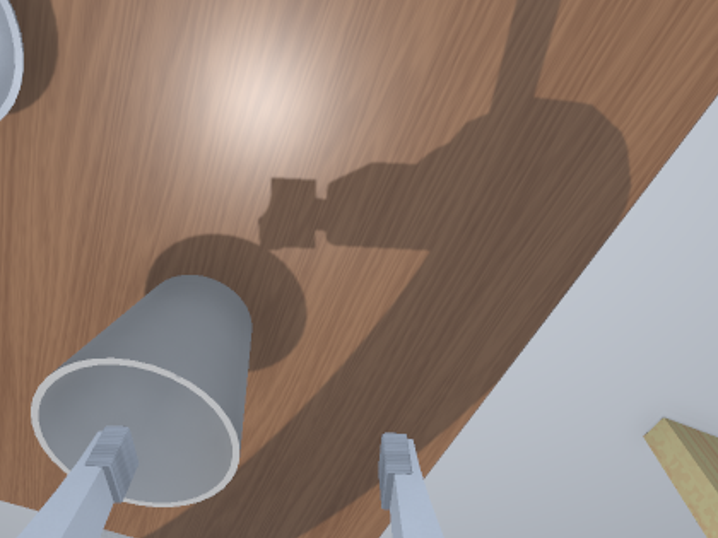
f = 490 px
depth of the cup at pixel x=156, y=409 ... 24.8 cm.
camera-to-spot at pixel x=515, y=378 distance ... 113.6 cm.
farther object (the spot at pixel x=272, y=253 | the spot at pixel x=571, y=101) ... The spot at pixel x=272, y=253.
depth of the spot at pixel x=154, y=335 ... 19.2 cm.
